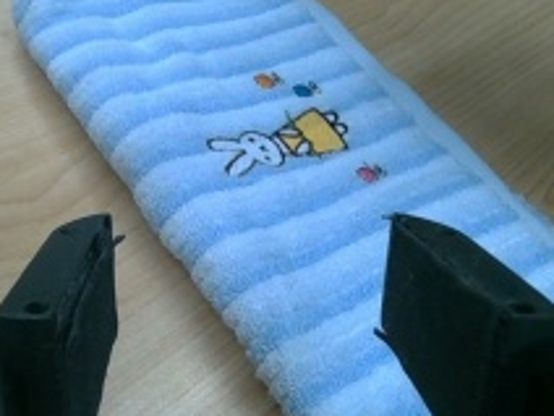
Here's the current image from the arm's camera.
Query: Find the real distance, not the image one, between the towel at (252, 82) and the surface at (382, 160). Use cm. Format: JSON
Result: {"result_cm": 6.2}
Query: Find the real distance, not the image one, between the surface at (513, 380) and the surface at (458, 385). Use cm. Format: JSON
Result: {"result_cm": 0.8}
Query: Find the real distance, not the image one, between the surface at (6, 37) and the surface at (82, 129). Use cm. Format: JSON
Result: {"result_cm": 7.1}
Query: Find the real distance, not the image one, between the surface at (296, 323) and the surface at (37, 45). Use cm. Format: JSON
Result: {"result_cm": 15.7}
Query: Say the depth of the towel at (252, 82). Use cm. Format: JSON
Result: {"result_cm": 23.8}
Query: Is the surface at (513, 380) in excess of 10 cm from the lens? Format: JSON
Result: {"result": false}
